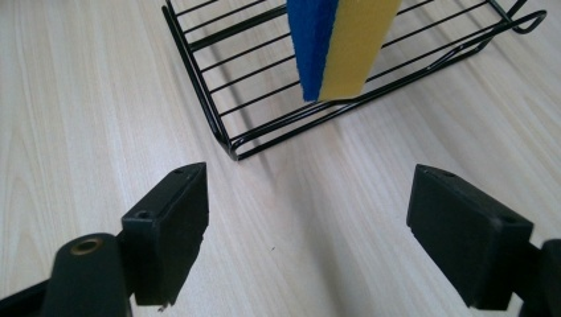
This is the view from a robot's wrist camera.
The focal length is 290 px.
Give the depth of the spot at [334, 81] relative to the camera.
14.8 cm.
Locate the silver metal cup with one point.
I don't see any silver metal cup in this image.
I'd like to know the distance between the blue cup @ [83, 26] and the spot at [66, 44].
I'd need a view that shows the blue cup, and this one doesn't.
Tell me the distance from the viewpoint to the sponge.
12.4 cm.
